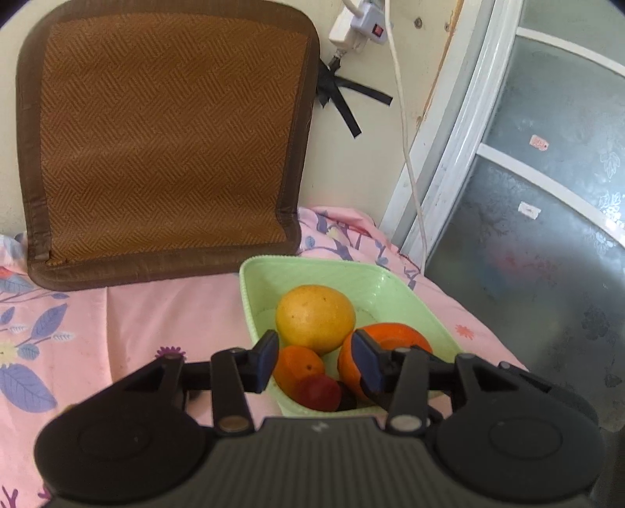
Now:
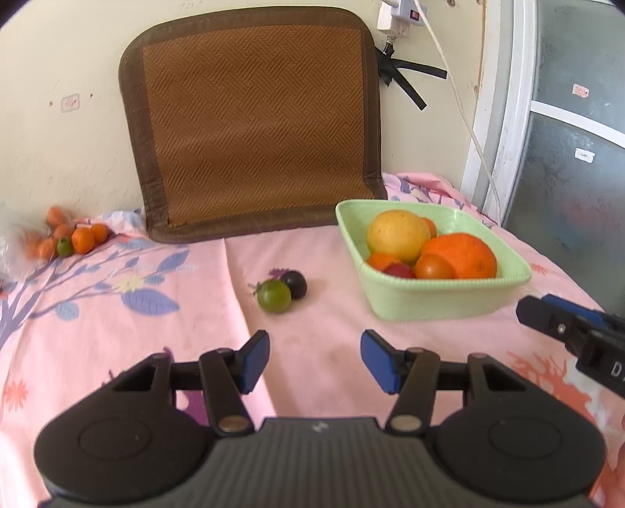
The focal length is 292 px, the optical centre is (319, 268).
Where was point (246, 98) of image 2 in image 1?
[152, 104]
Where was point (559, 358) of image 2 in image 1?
hidden
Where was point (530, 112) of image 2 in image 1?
[476, 155]
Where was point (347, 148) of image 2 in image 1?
[261, 177]
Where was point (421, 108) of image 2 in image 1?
[354, 135]
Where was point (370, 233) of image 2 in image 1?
[281, 315]
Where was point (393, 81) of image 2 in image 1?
[330, 101]
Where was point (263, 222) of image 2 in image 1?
[153, 268]
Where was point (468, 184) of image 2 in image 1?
[391, 219]
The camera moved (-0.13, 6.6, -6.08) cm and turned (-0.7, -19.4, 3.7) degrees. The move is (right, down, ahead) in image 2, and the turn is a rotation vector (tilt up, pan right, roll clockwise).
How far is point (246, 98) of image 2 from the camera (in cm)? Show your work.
Same point in image 1: (152, 104)
Lens distortion: too large to triangulate
Depth: about 35.4 cm
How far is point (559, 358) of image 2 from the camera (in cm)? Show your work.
Same point in image 1: hidden, so can't triangulate
Depth: about 19.6 cm
